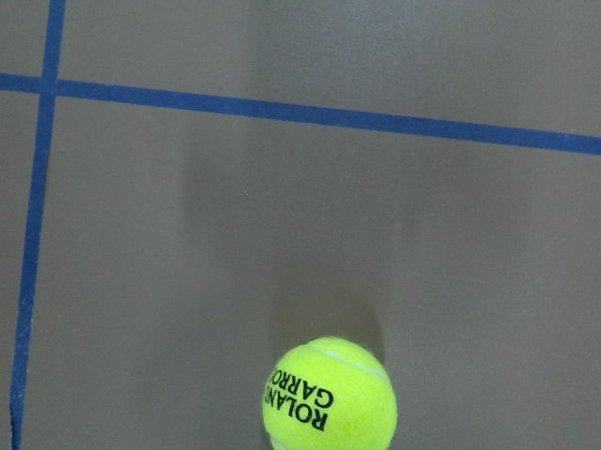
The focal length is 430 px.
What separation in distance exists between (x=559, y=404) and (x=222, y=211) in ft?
0.768

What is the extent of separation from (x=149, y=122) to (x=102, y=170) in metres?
0.042

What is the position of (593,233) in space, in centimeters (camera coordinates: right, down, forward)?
(17.1, 0.6, 25.3)

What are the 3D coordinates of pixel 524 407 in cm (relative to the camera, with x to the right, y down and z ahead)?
(13.5, 11.1, 26.0)

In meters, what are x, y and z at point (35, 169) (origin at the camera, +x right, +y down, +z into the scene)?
(-0.165, -0.034, 0.268)

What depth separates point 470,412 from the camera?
10.31 inches

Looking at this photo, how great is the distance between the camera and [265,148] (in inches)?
10.26

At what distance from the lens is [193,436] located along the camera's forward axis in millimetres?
272

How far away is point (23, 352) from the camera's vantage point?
27.4 centimetres

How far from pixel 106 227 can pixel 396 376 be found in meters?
0.200

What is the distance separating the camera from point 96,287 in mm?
270

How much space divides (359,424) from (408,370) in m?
0.075

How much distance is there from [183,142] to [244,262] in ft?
0.267

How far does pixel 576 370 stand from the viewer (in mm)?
258

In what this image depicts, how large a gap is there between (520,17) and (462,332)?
0.615ft

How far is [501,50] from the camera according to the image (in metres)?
0.250

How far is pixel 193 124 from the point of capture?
26.2 cm

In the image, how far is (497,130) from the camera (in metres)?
0.253
